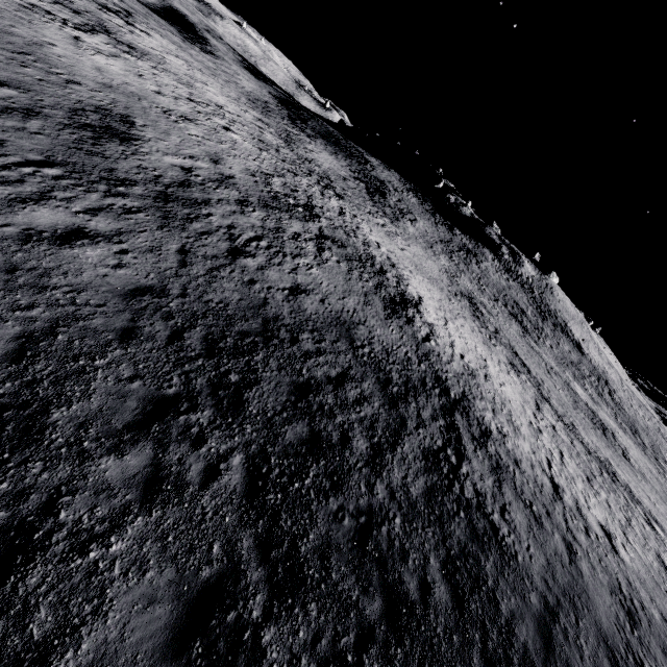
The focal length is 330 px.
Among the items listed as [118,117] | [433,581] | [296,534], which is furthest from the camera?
[118,117]

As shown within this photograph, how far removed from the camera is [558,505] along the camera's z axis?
14328 mm

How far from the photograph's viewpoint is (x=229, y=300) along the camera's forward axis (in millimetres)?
11984

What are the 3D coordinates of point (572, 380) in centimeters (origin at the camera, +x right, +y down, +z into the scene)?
(3431, 680, 4784)

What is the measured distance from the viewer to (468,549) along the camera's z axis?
31.7 feet

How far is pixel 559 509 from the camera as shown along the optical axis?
46.5 ft

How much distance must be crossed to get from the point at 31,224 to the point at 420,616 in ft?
47.5

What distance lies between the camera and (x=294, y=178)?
27938 mm

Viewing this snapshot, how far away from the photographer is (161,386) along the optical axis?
27.4 feet

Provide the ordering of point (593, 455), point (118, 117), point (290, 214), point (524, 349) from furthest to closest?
point (524, 349) → point (593, 455) → point (290, 214) → point (118, 117)

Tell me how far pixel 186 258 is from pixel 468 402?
47.1 ft

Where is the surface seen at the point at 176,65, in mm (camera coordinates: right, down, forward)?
(-14095, -24115, 29969)

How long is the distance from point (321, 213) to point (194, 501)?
2250 centimetres

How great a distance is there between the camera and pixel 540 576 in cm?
1043

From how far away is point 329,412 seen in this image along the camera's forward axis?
1073cm

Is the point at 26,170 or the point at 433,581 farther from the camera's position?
the point at 26,170

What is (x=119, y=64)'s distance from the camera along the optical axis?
810 inches

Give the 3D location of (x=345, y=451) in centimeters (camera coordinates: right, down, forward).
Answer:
(36, 352, 991)

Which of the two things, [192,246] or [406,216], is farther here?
[406,216]

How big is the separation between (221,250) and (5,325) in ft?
25.1

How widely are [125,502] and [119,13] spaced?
4272cm

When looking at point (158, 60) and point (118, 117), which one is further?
point (158, 60)

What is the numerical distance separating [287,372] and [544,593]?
10.2m
